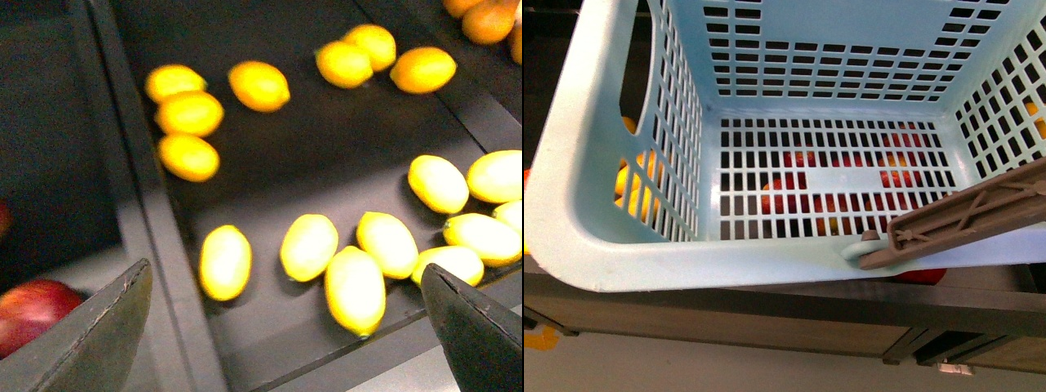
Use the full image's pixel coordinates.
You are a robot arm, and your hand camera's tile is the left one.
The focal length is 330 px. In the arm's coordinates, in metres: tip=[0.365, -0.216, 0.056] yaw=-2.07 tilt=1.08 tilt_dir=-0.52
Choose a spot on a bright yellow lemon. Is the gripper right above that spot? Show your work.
Bright yellow lemon: pixel (355, 290)
Going straight down, the gripper lands at: (256, 361)
Error right in the image ≈ 0.090 m
Error up in the image ≈ 0.057 m
Image right, in the arm's axes = (cos(yaw), sin(yaw)) = (cos(-2.07), sin(-2.07)) = (-0.479, -0.878)
Image up, in the arm's axes = (-sin(yaw), cos(yaw)) = (0.878, -0.479)
Move = error right · image right + error up · image up = 0.090 · (-0.479, -0.878) + 0.057 · (0.878, -0.479) = (0.007, -0.106) m
New position = tip + move = (0.365, -0.216) + (0.007, -0.106) = (0.372, -0.322) m
Distance to move = √(0.007² + (-0.106)²) = 0.106 m
Lined up (within 0.02 m)? 0.106 ≥ 0.02, so no
